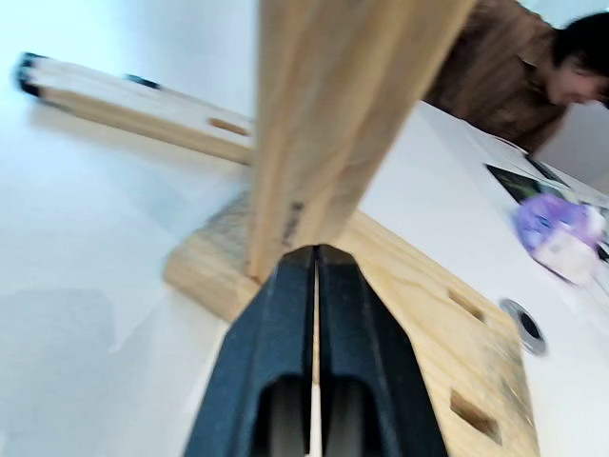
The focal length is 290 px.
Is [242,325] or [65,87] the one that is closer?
[242,325]

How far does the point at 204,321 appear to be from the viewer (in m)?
0.16

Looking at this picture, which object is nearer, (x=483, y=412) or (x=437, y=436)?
(x=437, y=436)

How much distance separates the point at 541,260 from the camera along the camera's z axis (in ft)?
1.38

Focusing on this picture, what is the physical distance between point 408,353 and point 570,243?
488 mm

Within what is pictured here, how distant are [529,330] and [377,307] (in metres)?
0.33

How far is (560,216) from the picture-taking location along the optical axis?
438mm

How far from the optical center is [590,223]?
0.41 meters

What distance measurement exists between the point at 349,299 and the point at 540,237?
1.604ft

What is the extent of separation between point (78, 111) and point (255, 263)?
17.4 centimetres

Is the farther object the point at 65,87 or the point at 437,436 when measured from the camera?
the point at 65,87

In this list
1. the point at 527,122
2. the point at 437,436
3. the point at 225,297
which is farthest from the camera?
the point at 527,122

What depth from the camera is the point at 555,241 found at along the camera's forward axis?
16.09 inches

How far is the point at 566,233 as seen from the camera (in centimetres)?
40.9

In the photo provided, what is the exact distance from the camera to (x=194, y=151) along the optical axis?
0.23 metres

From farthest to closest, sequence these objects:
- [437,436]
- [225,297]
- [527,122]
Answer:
1. [527,122]
2. [225,297]
3. [437,436]

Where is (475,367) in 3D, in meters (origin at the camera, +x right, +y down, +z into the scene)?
(0.107, 0.080, 0.186)

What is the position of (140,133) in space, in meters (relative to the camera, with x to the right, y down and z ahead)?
(-0.126, -0.081, 0.216)

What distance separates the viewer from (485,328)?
218 mm

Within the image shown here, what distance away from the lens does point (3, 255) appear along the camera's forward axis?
0.446 feet

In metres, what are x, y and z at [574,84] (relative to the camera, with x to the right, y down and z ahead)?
(0.737, -0.439, 0.785)

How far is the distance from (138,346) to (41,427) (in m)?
0.04

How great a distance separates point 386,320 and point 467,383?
15.0 cm
